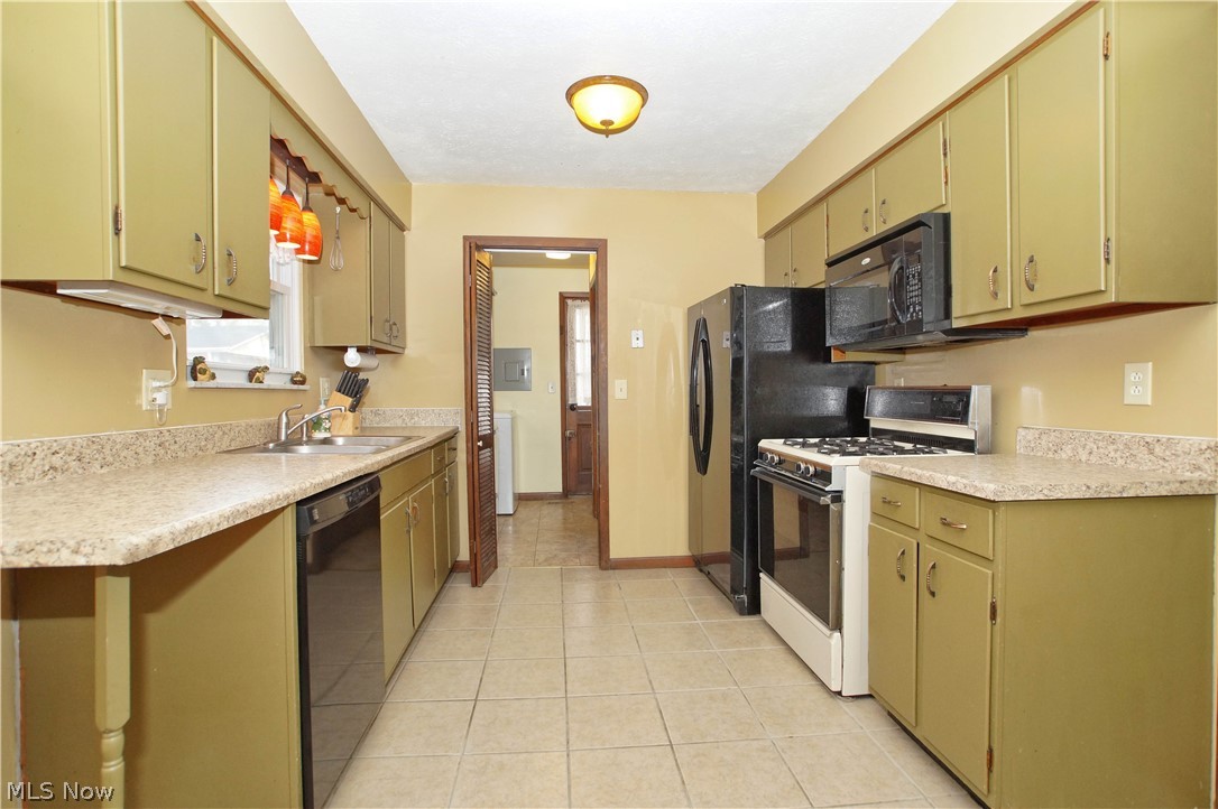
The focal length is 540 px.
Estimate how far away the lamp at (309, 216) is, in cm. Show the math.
Endpoints: (306, 178), (297, 258)
Actual size ≈ 35.5 cm
Size in the image = √((306 - 297)² + (258 - 178)²) = 81 px
Distance from the camera = focal length · actual size / size in the image = 540 · 35.5 / 81 = 236.7 cm
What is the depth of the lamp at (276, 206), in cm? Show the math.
Endpoints: (273, 177), (274, 235)
Actual size ≈ 23.7 cm
Size in the image = √((274 - 273)² + (235 - 177)²) = 58 px
Distance from the camera = focal length · actual size / size in the image = 540 · 23.7 / 58 = 220.7 cm
